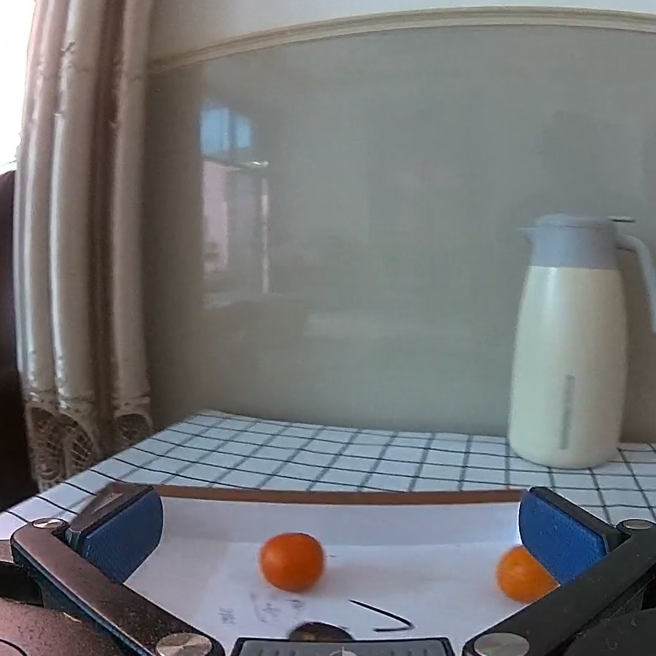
If the small orange fruit located at [289, 557] and the tall cream jug got mixed up and traded places, where would the tall cream jug sit relative to the small orange fruit located at [289, 557] afterward, left or right?
A) left
B) right
Answer: A
Sweeping the tall cream jug farther from the small orange fruit located at [289, 557]: fingers go on which side of the tall cream jug, right or left, in the camera view?
A) left
B) right
Answer: A
Suppose someone insists the small orange fruit located at [289, 557] is not closer to the camera than the tall cream jug. Are they right or wrong?
A) right
B) wrong
Answer: B
If a sensor reports each object's distance from the lens in meters, which reading would be lower, the tall cream jug or the small orange fruit located at [289, 557]?
A) the small orange fruit
B) the tall cream jug
Answer: A
